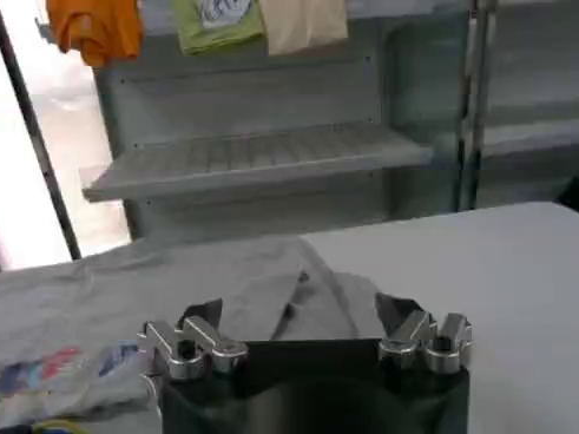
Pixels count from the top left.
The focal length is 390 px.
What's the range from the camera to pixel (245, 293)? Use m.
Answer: 0.381 m.
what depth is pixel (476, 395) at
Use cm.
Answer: 25.1 cm.
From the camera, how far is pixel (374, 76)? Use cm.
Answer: 130.9 cm.
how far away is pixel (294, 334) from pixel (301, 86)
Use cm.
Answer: 110.7 cm.
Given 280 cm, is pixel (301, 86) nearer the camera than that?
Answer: Yes.
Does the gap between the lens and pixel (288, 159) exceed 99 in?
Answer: No.
